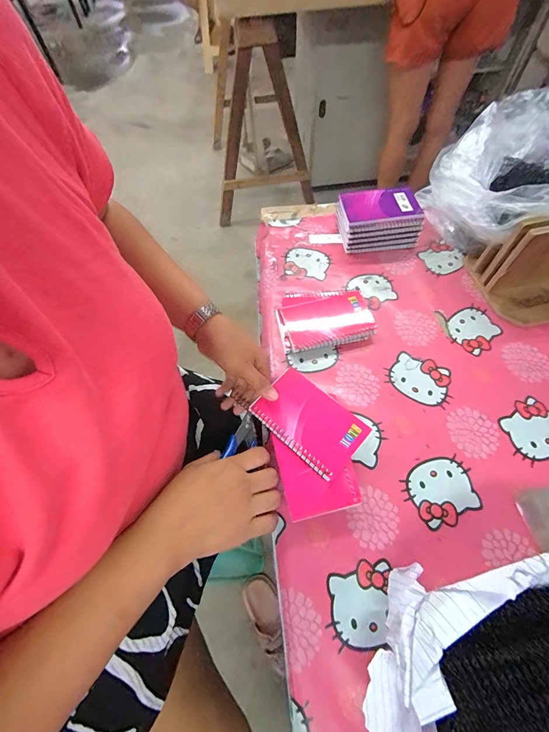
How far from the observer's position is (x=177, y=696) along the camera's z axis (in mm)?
384

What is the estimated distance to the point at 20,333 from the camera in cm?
18.5

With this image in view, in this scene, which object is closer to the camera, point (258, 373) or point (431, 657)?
point (431, 657)

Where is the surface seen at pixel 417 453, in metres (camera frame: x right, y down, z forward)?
(0.185, 0.113, 0.418)

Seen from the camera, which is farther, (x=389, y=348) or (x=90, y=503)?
(x=389, y=348)

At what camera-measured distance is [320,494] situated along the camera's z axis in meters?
0.368

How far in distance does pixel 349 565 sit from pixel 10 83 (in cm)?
49.1

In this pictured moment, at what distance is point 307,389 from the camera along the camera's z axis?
16.70 inches

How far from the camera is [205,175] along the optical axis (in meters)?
1.893

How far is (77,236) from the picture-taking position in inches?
8.83

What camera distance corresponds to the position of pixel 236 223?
1718mm

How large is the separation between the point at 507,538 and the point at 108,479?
42.0 cm

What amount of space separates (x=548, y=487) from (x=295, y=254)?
0.499 m

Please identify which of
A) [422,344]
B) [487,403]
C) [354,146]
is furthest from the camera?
[354,146]

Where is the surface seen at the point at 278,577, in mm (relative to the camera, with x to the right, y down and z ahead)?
(5, 237, 363)

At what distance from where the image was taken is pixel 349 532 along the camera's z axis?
381 millimetres

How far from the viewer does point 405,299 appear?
53.7 centimetres

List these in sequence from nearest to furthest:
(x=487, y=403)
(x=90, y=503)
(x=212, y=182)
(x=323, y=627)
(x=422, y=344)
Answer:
(x=90, y=503) < (x=323, y=627) < (x=487, y=403) < (x=422, y=344) < (x=212, y=182)

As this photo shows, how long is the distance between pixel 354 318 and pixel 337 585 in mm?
357

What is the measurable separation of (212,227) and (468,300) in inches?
58.49

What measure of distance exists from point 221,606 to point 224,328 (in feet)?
2.828

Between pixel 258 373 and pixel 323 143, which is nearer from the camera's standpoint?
pixel 258 373

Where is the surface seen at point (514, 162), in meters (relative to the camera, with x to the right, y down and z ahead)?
(0.403, -0.342, 0.544)
